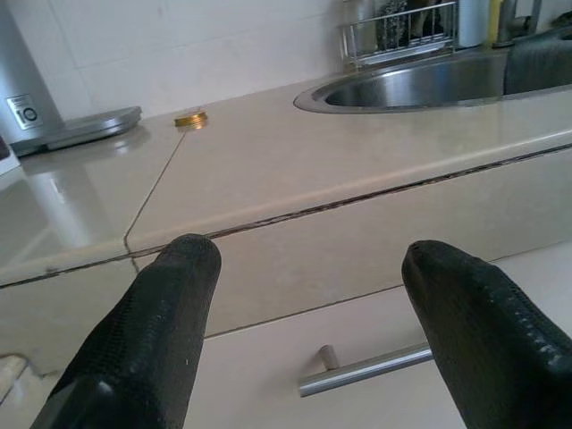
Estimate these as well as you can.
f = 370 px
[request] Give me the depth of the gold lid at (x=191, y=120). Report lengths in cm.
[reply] Approximately 54.6 centimeters.
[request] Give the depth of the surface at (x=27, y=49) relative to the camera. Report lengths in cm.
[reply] Approximately 60.0 centimeters.
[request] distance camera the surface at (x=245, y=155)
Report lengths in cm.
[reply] Approximately 32.6 centimeters.
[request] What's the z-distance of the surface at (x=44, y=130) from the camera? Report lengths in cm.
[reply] Approximately 59.4 centimeters.
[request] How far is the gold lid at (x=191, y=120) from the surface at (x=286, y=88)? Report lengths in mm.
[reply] Approximately 238 millimeters.
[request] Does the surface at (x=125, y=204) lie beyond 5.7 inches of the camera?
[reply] Yes.
